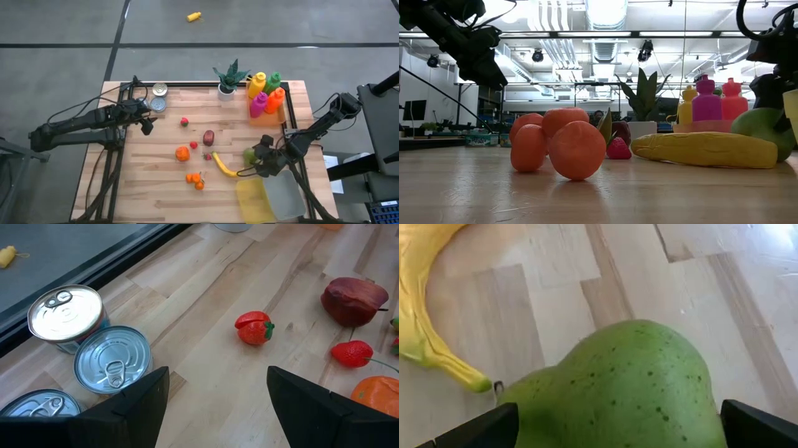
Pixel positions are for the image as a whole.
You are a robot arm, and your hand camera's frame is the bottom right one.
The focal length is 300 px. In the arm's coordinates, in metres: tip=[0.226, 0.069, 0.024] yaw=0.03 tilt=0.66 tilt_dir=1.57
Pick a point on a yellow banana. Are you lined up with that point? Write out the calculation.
Yellow banana: pixel (407, 293)
Where the gripper would land if it went straight down: (627, 418)
Offset right in the image ~ -0.099 m
Offset up in the image ~ 0.059 m
Image right, in the arm's axes = (cos(yaw), sin(yaw)) = (cos(0.03), sin(0.03)) = (1.000, 0.030)
Image up, in the arm's axes = (-sin(yaw), cos(yaw)) = (-0.030, 1.000)
Move = offset right * image right + offset up * image up = -0.099 * (1.000, 0.030) + 0.059 * (-0.030, 1.000) = (-0.101, 0.056) m
Goal = tip + move = (0.226, 0.069) + (-0.101, 0.056) = (0.125, 0.125) m
Distance to move = sqrt((-0.101)**2 + 0.056**2) = 0.115 m
Lined up (within 0.02 m)? 0.115 >= 0.02, so no
